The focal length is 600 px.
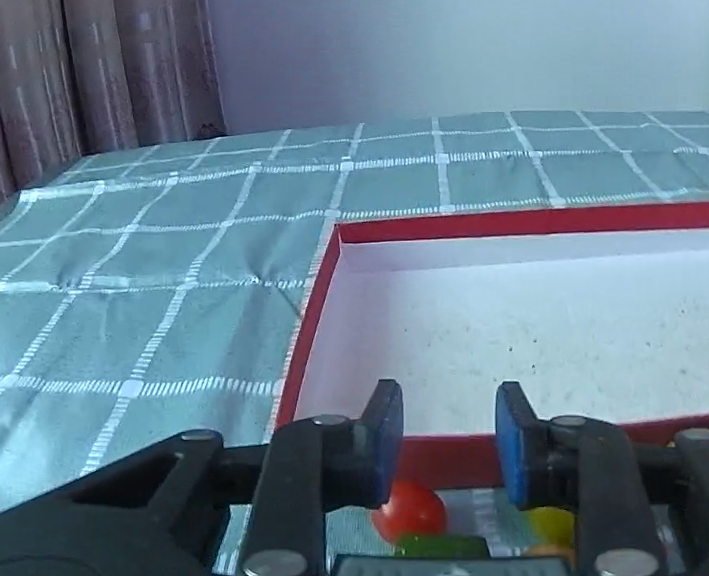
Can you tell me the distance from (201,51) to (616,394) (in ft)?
4.351

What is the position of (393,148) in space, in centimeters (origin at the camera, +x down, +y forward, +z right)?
(-14.6, 61.4, 3.9)

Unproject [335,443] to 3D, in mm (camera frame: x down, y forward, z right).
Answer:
(27, 102, -4)

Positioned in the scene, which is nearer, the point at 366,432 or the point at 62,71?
the point at 366,432

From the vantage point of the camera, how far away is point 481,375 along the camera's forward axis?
0.935ft

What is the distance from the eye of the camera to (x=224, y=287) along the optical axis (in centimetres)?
39.2

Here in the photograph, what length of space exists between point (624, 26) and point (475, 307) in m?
0.968

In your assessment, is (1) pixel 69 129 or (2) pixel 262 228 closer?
(2) pixel 262 228

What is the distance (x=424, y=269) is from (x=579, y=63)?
0.920 meters

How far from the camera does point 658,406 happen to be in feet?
0.806

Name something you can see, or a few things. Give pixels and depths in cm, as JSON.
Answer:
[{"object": "counter", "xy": [67, 318], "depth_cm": 37.9}]

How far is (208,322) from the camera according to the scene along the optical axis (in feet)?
1.172

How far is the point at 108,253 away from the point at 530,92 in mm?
965

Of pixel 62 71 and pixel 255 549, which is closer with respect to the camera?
pixel 255 549

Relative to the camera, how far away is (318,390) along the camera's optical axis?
0.944 feet

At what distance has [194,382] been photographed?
1.012 ft

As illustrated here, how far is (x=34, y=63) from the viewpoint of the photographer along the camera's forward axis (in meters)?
0.832

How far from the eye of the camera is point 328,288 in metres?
0.336
